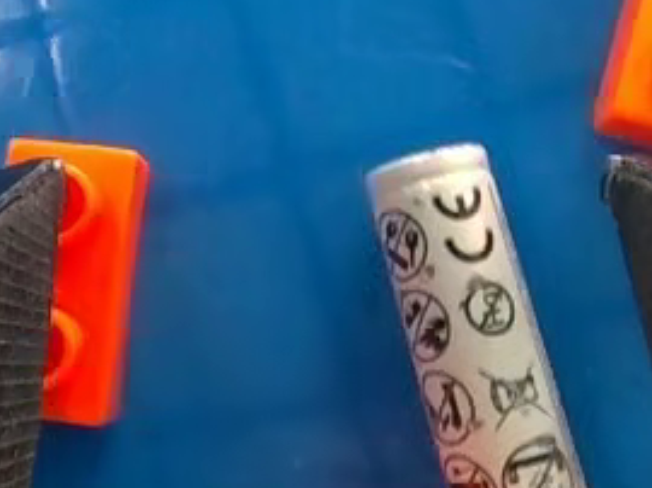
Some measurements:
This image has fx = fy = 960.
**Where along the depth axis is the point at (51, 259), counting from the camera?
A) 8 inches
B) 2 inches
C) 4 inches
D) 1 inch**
C) 4 inches

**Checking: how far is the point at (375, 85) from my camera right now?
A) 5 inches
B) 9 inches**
A) 5 inches

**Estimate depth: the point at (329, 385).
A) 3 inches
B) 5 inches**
B) 5 inches

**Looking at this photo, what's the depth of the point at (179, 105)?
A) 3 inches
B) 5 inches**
B) 5 inches

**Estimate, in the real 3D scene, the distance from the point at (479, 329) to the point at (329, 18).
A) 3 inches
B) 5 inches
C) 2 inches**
C) 2 inches

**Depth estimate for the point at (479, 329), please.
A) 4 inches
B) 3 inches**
A) 4 inches

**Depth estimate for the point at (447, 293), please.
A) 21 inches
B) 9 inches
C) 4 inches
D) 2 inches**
C) 4 inches

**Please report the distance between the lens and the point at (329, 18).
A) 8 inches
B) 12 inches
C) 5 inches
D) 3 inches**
C) 5 inches

